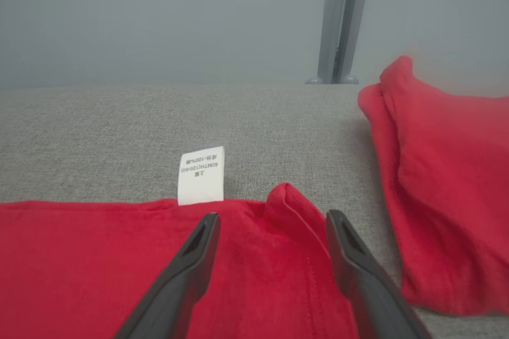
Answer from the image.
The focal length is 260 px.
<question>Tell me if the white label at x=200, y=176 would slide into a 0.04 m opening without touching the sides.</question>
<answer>Yes</answer>
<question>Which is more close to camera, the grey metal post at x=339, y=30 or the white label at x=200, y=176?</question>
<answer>The white label</answer>
